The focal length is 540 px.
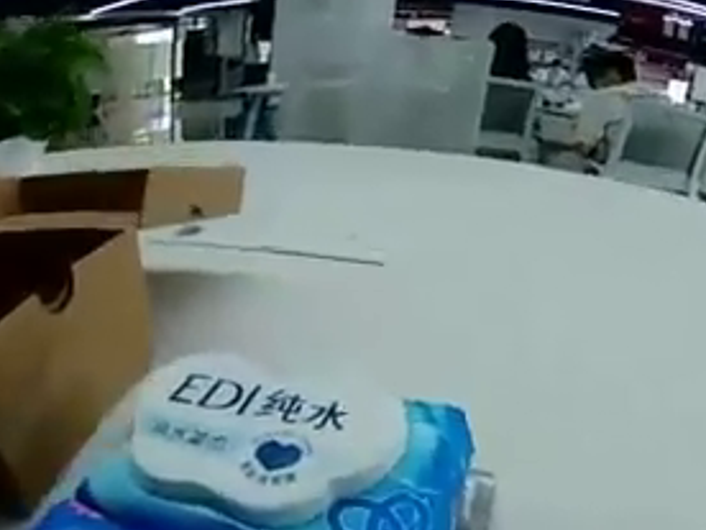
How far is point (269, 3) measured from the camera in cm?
552.5

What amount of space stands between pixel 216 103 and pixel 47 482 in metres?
5.698

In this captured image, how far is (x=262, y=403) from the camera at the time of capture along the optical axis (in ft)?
0.646

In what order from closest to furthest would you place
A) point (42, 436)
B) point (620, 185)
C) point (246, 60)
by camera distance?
point (42, 436) → point (620, 185) → point (246, 60)

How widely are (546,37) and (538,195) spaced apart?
5263mm

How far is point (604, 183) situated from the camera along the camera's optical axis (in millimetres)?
918

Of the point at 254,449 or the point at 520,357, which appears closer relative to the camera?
the point at 254,449

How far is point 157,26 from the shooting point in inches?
224.96

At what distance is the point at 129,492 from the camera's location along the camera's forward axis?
0.170m

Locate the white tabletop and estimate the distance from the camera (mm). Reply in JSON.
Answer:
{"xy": [668, 372], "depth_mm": 330}

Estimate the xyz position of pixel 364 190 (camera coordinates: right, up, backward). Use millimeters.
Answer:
(13, 104, -755)

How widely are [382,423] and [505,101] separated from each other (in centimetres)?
258.4

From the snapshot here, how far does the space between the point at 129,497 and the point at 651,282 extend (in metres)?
0.493

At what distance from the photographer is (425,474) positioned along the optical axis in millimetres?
176

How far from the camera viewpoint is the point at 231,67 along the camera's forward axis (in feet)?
18.782

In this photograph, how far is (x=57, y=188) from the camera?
0.508 metres

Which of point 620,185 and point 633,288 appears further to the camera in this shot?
point 620,185

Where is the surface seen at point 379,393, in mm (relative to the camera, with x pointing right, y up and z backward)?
(10, -49, -203)
